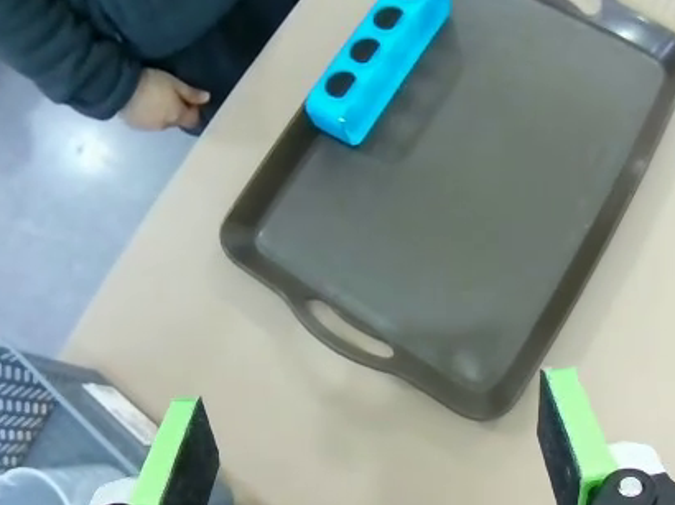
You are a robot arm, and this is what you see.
Query: How far off is the spot at pixel <91, 342> from the spot at pixel <89, 83> in inches?
Result: 11.0 inches
Query: How far off is the spot at pixel <43, 135> from the spot at pixel <178, 249> in inches?
Result: 59.8 inches
Query: How far off is the spot at pixel <178, 38> from the spot at pixel <283, 389> in inches?
Result: 15.2 inches
Query: Which of the spot at pixel <89, 83> and the spot at pixel <283, 389> is at the front, depth-wise?
Result: the spot at pixel <283, 389>
Query: Checking: how far is the spot at pixel <178, 249> from my camera right now in inches?
Result: 21.7 inches
